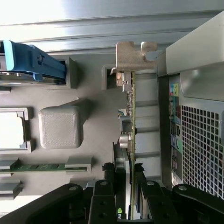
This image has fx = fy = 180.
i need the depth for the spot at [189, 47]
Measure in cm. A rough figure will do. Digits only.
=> 15
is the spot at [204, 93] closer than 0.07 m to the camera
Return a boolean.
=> false
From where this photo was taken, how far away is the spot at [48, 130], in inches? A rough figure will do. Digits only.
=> 5
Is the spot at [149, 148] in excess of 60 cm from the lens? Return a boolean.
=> false
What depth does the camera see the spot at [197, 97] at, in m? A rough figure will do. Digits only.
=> 0.18
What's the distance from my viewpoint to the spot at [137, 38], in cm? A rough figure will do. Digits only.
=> 26
